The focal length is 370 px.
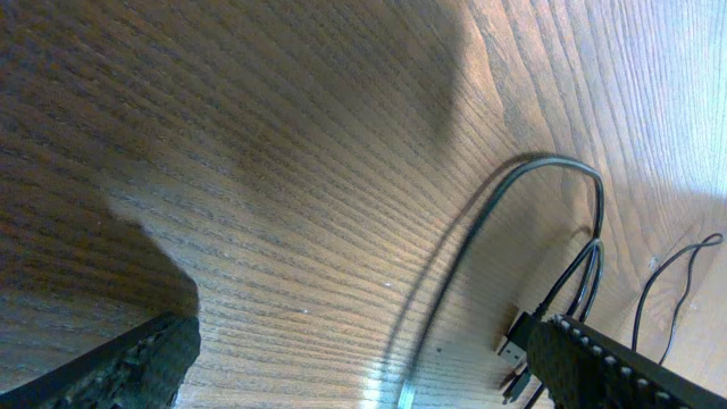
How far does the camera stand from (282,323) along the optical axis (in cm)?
12.0

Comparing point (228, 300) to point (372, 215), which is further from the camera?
point (372, 215)

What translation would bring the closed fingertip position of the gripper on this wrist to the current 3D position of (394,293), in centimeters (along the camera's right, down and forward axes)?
(1.3, 0.2, 5.6)

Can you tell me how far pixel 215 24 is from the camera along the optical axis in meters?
0.08

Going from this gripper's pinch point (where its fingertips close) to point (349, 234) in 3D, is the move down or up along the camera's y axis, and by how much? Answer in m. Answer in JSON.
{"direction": "up", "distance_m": 0.024}

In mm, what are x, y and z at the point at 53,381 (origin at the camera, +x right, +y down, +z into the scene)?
(-52, 29, 61)

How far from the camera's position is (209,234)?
0.10 metres

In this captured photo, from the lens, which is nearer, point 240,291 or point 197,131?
point 197,131

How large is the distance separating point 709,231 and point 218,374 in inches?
32.71

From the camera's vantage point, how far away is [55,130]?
0.07 meters

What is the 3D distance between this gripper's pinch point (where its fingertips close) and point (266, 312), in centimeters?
3.6

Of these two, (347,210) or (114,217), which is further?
(347,210)

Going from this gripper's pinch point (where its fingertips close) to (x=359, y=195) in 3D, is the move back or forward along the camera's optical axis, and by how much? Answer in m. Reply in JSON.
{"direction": "forward", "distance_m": 0.028}

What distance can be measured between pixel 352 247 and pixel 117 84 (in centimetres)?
8.1

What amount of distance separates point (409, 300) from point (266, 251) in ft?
0.25

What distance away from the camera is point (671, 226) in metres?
0.44

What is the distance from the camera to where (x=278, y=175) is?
103mm

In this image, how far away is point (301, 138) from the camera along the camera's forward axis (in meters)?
0.10

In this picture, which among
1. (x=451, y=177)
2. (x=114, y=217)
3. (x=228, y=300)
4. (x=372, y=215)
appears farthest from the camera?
(x=451, y=177)

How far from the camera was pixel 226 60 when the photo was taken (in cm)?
8.5

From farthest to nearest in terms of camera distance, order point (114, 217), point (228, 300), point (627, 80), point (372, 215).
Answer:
point (627, 80), point (372, 215), point (228, 300), point (114, 217)

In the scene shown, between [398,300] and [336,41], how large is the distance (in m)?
0.10

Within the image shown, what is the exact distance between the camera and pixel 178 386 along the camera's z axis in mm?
103

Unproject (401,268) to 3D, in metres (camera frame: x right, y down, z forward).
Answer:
(0.014, 0.025, 0.149)

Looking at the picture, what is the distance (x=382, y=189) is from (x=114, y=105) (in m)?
0.08

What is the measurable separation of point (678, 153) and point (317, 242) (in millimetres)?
398

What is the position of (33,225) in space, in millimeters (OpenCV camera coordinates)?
(-67, 4, 73)
